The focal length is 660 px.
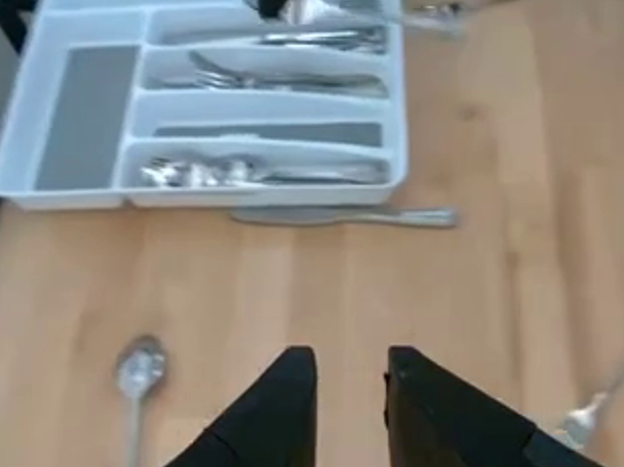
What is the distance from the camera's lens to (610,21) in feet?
2.334

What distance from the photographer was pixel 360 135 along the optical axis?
657 mm

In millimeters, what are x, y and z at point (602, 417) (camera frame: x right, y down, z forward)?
(225, 143, 508)

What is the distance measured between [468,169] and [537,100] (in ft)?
0.361

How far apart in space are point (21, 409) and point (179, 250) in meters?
0.193

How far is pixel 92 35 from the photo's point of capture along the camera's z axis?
0.737m

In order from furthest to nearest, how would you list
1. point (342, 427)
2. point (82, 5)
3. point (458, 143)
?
point (82, 5) > point (458, 143) > point (342, 427)

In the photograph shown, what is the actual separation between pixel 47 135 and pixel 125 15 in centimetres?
15.9

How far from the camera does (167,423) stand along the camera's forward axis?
0.529 m

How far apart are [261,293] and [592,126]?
1.173 ft

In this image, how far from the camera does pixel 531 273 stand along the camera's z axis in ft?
1.883

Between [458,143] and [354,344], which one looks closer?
[354,344]

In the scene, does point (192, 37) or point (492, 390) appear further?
point (192, 37)

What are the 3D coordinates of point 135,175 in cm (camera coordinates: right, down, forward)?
(-16.7, -5.4, 61.9)

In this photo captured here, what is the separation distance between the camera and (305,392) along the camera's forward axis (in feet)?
0.278

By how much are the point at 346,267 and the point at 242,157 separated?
14.7 centimetres

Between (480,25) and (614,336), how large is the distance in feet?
1.194

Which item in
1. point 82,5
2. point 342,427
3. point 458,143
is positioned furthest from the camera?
point 82,5

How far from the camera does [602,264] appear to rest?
572mm

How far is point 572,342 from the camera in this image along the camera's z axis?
0.540m

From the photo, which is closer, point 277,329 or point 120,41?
point 277,329

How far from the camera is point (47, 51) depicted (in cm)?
71.4

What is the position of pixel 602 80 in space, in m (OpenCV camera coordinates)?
(0.291, -0.153, 0.673)
